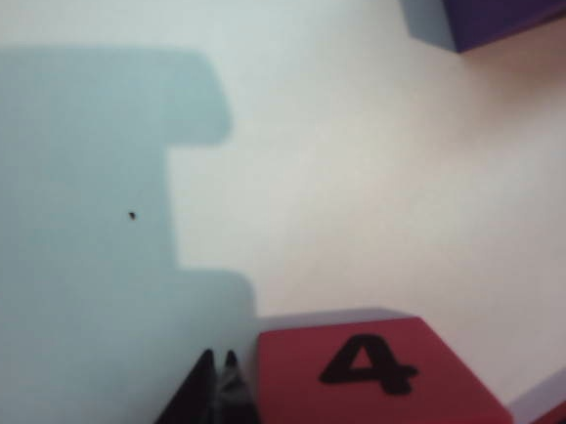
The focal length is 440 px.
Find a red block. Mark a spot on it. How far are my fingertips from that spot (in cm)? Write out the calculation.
Where the fingertips would meet: at (218, 368), depth: about 9.5 cm
Red block: at (382, 372), depth: about 11.0 cm
Forward = object depth - fingertip depth = 11.0 - 9.5 = 1.5 cm
Right of the fingertips: about 3.9 cm
Down from the fingertips: about 0.7 cm
Distance = sqrt(forward^2 + right^2 + down^2) = sqrt(1.5^2 + 3.9^2 + 0.7^2) = 4.2 cm
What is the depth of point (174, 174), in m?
0.13
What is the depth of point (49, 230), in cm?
13.7
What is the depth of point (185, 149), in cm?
13.3
